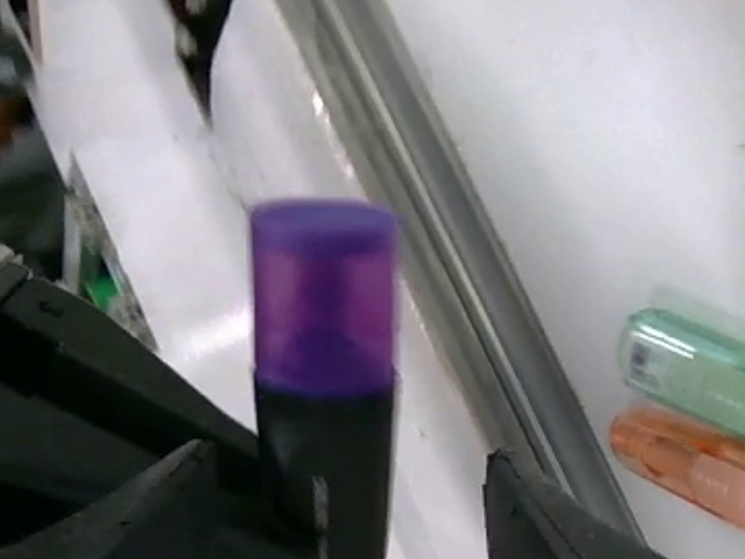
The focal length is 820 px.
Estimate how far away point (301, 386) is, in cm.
14.5
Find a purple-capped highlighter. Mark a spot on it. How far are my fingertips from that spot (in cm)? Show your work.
Where the fingertips would meet: pixel (348, 460), depth ≈ 14.9 cm
Purple-capped highlighter: pixel (323, 253), depth ≈ 13.3 cm
Forward = object depth − fingertip depth = 13.3 − 14.9 = -1.6 cm
Right of the fingertips ≈ -0.3 cm
Down from the fingertips ≈ -3.6 cm
Straight-line distance = √(forward² + right² + down²) = √((-1.6)² + (-0.3)² + (-3.6)²) = 4.0 cm
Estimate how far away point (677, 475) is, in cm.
25.2
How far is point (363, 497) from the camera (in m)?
0.158
